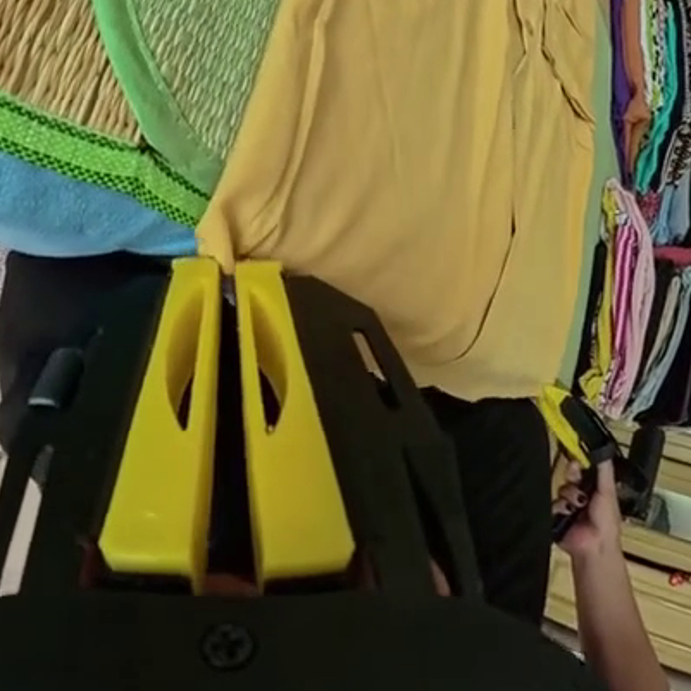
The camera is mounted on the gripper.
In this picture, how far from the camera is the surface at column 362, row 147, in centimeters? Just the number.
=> 25.0
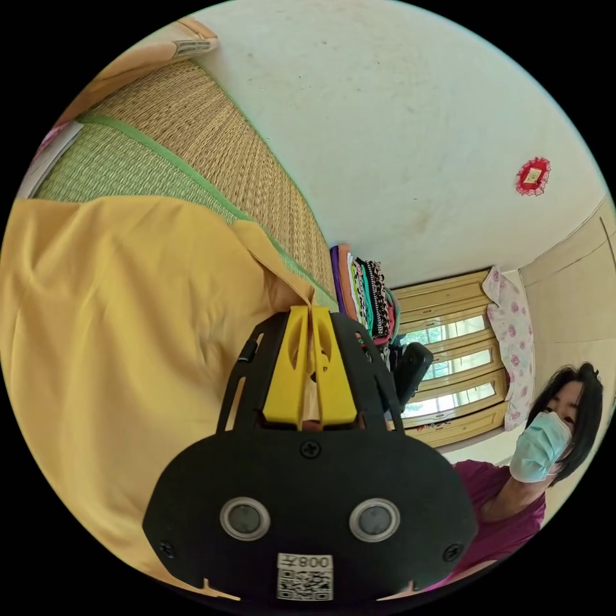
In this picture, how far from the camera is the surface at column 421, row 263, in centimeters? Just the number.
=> 129.3
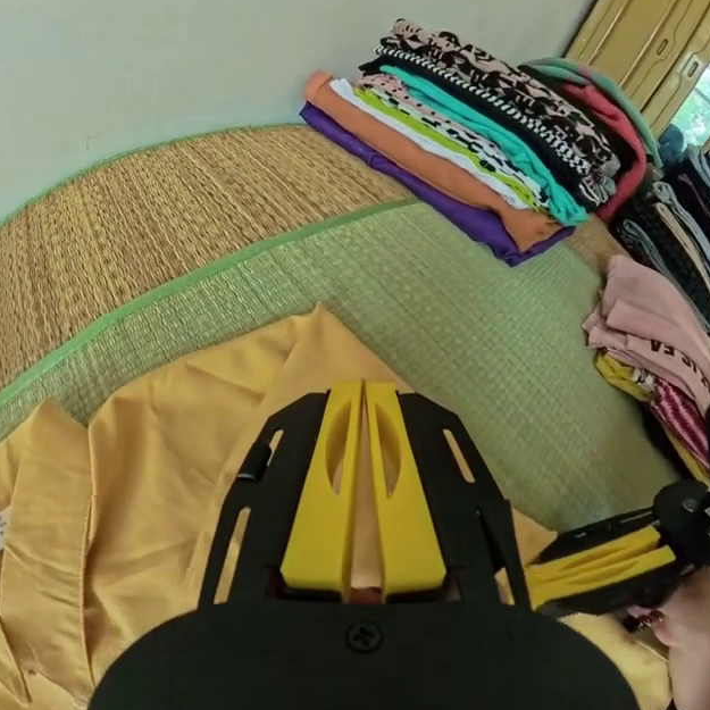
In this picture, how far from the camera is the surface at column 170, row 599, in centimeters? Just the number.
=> 13.5
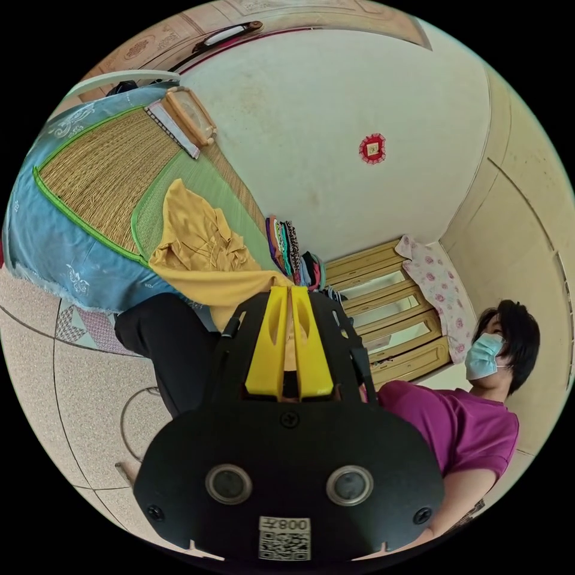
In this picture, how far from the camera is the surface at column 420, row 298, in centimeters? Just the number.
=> 194.2
